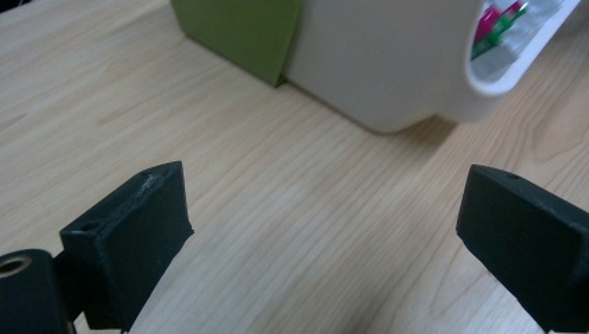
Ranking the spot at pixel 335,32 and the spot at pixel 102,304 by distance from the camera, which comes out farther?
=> The spot at pixel 335,32.
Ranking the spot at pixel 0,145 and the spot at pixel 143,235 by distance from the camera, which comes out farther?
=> The spot at pixel 0,145.
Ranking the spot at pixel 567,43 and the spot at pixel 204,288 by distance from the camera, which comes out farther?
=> The spot at pixel 567,43.
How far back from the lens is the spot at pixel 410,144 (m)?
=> 0.178 meters.
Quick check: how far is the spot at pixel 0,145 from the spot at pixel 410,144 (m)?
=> 0.269 meters.
